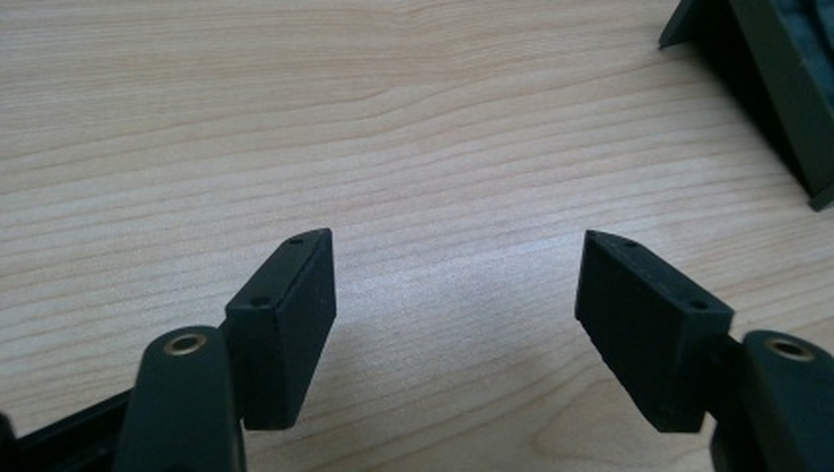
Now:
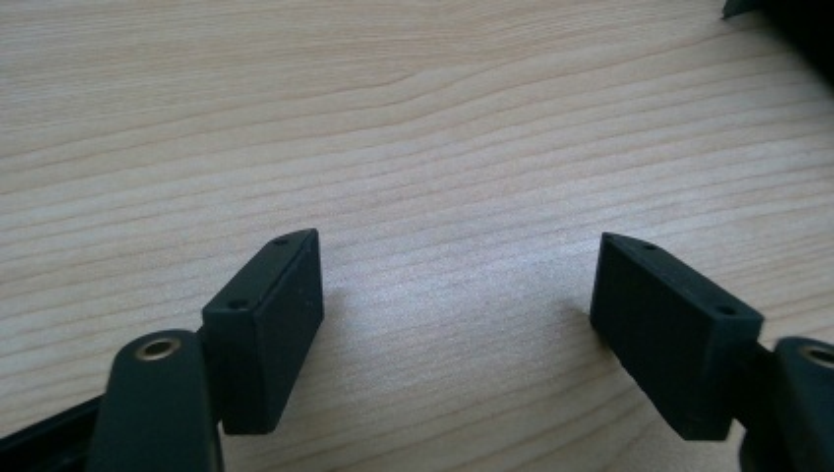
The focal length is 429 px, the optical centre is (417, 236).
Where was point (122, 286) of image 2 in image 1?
[119, 279]
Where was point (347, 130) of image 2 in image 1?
[324, 141]
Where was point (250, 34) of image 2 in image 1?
[235, 49]
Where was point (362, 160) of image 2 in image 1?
[338, 168]
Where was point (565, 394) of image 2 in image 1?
[509, 371]
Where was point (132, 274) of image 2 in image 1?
[128, 268]
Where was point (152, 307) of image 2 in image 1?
[147, 298]
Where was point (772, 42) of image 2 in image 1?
[698, 71]
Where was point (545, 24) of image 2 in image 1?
[505, 48]
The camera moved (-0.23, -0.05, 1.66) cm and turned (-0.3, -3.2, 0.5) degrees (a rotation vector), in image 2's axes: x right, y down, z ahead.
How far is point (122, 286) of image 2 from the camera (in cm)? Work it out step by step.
In image 1: (119, 279)
Lens distortion: small
Without the rotation = (119, 279) rotated by (0.3, 3.2, -0.5) degrees = (154, 278)
Parallax in x = 154 - 122 = 32 px
Pixels from centre = 154 - 417 = -263 px
Depth = (focal length * move right - pixels from centre * move ahead) / parallax = (429 * (-0.23) - (-263) * 1.66) / 32 = (-98.67 - (-436.58)) / 32 = 337.91 / 32 = 10.6 cm
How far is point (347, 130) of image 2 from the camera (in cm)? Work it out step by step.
In image 1: (324, 141)
Lens distortion: small
Without the rotation = (324, 141) rotated by (0.3, 3.2, -0.5) degrees = (348, 140)
Parallax in y = 140 - 130 = 10 px
Pixels from centre = 140 - 236 = -96 px
Depth = (focal length * move down - pixels from centre * move ahead) / parallax = (429 * (-0.05) - (-96) * 1.66) / 10 = (-21.45 - (-159.36)) / 10 = 137.91 / 10 = 13.8 cm
